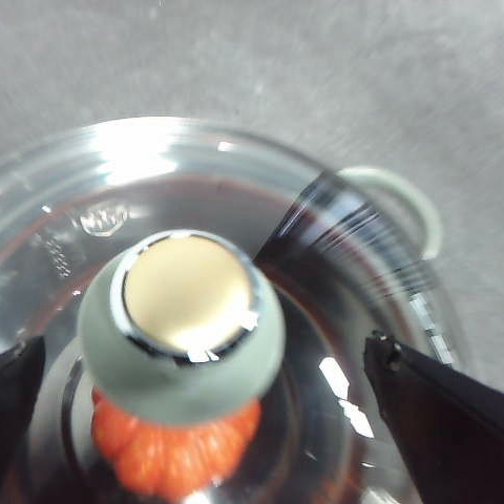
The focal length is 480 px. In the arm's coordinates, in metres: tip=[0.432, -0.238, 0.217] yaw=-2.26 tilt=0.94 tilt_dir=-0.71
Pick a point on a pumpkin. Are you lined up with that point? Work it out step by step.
Pumpkin: pixel (174, 458)
Where the gripper would land if lowered vertically: (205, 372)
Error right in the image ≈ -0.011 m
Error up in the image ≈ -0.012 m
Image right, in the arm's axes = (cos(yaw), sin(yaw)) = (cos(-2.26), sin(-2.26)) = (-0.636, -0.772)
Image up, in the arm's axes = (-sin(yaw), cos(yaw)) = (0.772, -0.636)
Move = error right × image right + error up × image up = -0.011 × (-0.636, -0.772) + (-0.012) × (0.772, -0.636) = (-0.002, 0.016) m
Target = tip + move = (0.432, -0.238) + (-0.002, 0.016) = (0.430, -0.222) m
Length of the move = √((-0.002)² + 0.016²) = 0.016 m
Lined up (within 0.02 m)? 0.016 < 0.02, so yes
